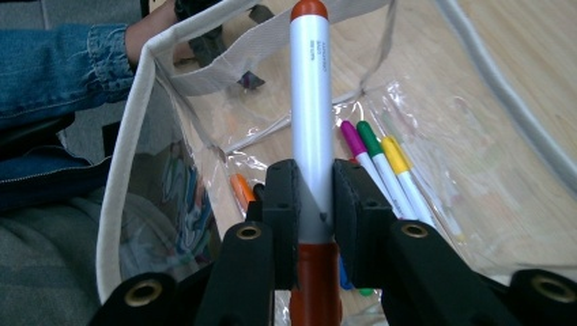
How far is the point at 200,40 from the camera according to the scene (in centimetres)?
35.3

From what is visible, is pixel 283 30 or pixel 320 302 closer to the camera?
pixel 320 302

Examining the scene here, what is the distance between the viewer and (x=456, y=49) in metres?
0.388

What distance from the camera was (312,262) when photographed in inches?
4.05

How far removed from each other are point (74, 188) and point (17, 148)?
0.101 meters

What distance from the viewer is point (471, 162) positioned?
335 millimetres

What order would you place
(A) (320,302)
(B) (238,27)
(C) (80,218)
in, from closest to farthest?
(A) (320,302) < (C) (80,218) < (B) (238,27)

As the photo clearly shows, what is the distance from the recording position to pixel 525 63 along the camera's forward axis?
1.231 feet

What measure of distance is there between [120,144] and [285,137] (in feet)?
0.762

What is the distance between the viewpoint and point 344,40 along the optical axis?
40.3cm

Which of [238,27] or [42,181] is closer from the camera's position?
[42,181]

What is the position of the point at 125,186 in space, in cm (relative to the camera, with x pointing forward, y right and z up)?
(14.2, -7.8, -1.2)

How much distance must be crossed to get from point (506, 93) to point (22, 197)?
426 mm

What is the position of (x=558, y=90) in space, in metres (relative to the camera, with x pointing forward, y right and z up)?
(0.360, 0.331, 0.089)

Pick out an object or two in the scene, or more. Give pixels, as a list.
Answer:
- red-capped marker (312, 102)

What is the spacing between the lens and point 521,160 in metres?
0.333

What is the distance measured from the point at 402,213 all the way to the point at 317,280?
232mm

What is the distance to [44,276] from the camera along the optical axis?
26.9 cm
